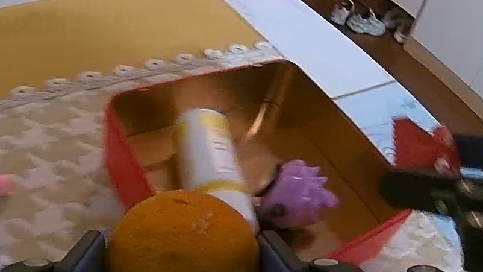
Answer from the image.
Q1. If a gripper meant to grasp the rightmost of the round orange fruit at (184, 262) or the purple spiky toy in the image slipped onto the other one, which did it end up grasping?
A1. The round orange fruit.

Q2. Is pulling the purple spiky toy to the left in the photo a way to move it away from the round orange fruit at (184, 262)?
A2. No.

